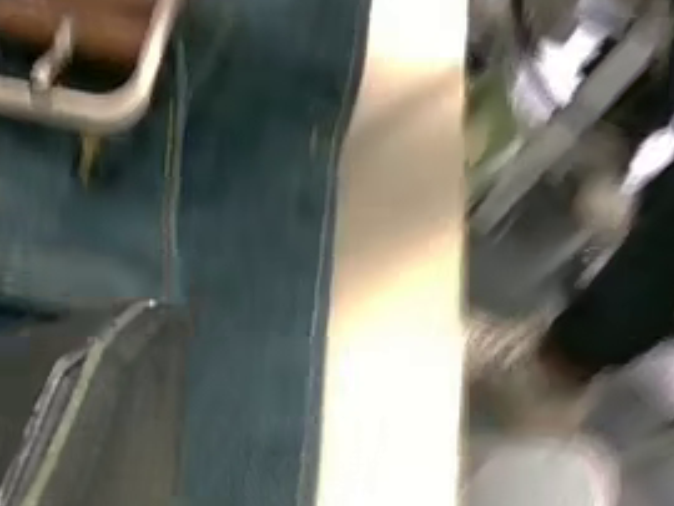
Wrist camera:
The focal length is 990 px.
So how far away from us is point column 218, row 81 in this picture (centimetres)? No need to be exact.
Approximately 24 centimeters
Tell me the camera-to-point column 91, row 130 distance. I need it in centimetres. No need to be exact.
Approximately 20 centimeters
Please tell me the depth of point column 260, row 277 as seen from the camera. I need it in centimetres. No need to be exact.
Approximately 21 centimeters
